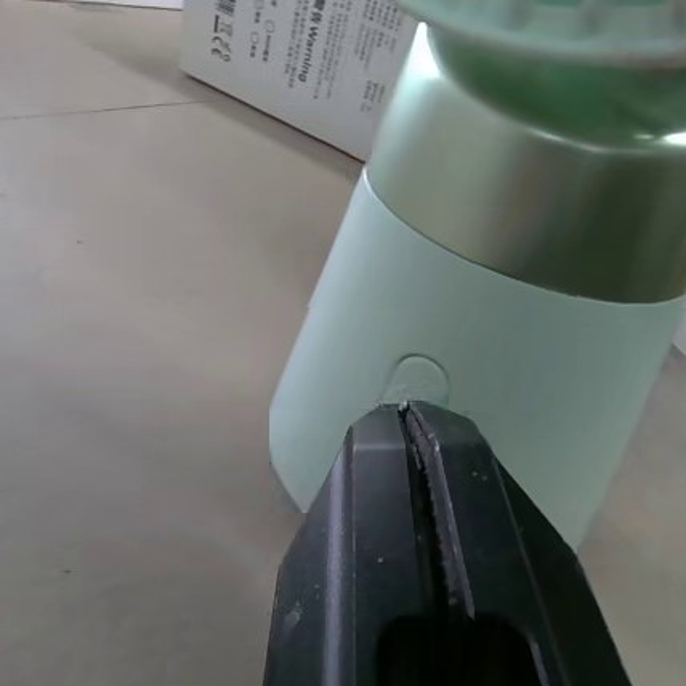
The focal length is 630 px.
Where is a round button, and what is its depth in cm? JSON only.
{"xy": [415, 379], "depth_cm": 10.8}
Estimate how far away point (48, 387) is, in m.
0.134
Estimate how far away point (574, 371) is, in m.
0.106
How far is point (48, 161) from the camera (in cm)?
21.3
